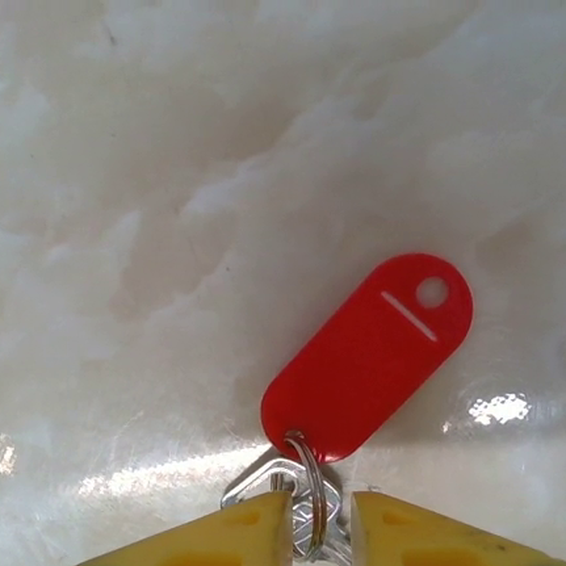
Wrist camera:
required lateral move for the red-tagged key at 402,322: right
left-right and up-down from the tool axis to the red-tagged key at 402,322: right 0.02 metres; up 0.03 metres
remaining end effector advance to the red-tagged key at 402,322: 0.02 metres
